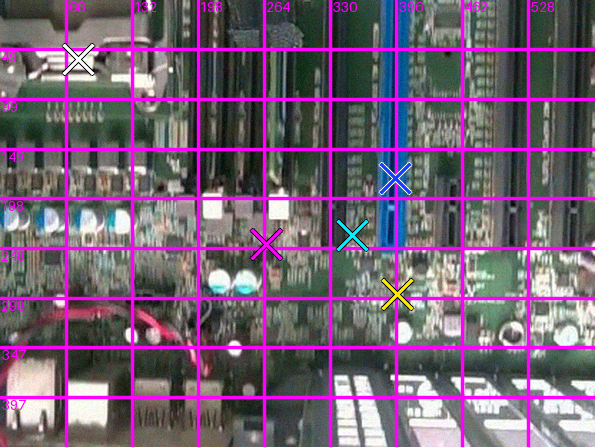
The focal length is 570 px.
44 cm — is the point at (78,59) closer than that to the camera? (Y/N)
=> Y.
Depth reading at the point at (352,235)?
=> ~20.5 cm.
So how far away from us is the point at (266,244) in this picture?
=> ~20.6 cm.
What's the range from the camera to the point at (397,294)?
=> ~20.4 cm.
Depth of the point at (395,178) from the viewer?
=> ~19.5 cm.
